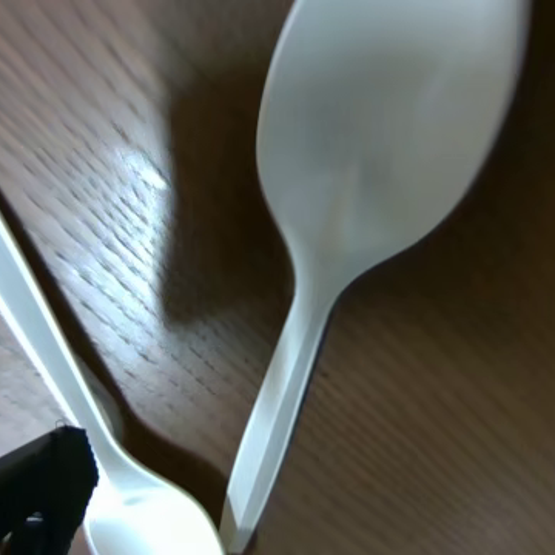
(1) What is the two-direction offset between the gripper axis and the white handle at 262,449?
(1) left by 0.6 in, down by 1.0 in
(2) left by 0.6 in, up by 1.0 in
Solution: 1
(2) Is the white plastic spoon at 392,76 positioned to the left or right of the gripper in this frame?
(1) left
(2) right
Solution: 2
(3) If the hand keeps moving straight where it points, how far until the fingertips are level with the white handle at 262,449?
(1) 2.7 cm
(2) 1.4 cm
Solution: 1
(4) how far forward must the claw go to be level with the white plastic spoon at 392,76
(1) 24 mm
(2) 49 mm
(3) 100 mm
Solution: 1
